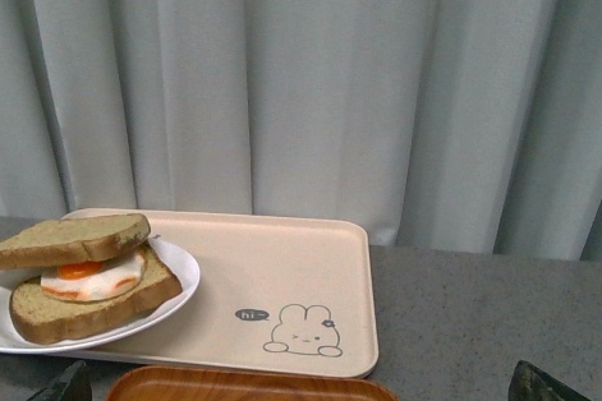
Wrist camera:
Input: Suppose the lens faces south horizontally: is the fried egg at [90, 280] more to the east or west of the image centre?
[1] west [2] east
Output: 2
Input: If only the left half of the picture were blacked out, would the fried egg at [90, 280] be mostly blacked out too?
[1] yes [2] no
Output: 1
